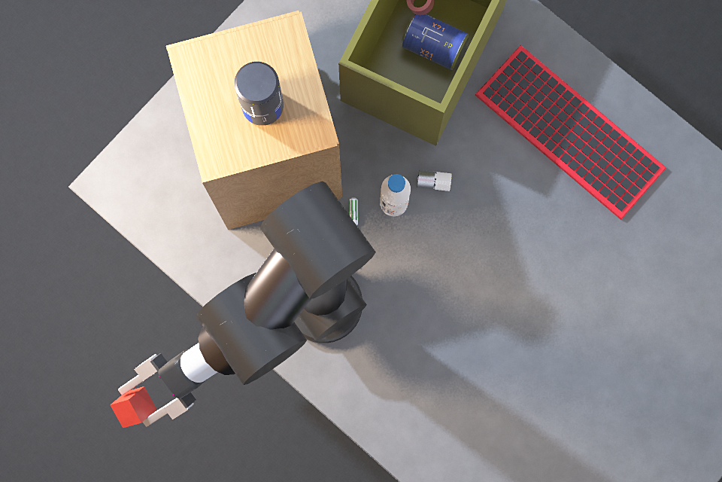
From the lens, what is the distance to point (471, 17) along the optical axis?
237.4 cm

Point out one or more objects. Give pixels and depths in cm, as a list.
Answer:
- battery [434, 180]: 228.6 cm
- keyboard [571, 132]: 231.9 cm

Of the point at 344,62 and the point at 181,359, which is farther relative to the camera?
the point at 344,62

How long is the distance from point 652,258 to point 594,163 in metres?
0.20

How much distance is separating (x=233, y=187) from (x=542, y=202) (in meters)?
0.62

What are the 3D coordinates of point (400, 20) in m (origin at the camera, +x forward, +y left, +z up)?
(2.373, -0.075, 0.420)

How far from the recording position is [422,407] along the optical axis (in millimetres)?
2244

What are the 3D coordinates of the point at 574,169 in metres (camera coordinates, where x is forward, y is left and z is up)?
(2.306, -0.396, 0.132)

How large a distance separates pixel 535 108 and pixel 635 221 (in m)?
0.28

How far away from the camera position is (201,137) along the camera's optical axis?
1937mm

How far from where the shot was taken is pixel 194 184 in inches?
91.24

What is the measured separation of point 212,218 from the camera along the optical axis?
7.566 ft

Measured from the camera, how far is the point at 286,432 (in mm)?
3104

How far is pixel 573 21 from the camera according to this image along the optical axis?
329.9 cm

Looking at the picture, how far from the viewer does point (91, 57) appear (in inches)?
129.12

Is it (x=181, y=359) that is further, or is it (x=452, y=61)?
(x=452, y=61)

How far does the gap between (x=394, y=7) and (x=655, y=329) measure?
2.547ft
